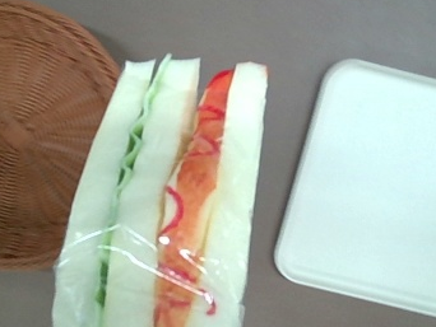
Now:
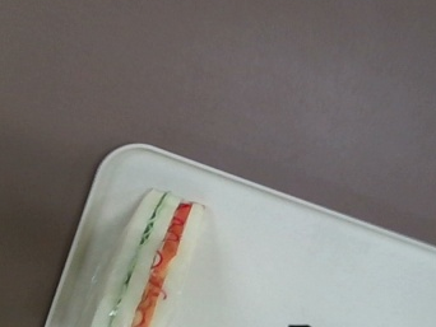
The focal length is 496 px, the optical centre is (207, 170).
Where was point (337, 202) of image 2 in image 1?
out of view
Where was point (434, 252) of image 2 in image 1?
out of view
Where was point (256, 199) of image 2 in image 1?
out of view
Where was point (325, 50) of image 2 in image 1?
out of view
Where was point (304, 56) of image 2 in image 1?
out of view
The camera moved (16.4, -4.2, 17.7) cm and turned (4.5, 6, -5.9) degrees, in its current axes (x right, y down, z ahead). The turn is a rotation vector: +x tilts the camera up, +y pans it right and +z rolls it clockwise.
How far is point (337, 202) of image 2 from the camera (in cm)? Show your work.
Match in image 1: out of view, so can't triangulate
Depth by eye ~ 41.3 cm
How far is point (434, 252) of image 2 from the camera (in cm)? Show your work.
Match in image 1: out of view, so can't triangulate
Depth by eye ~ 42.0 cm
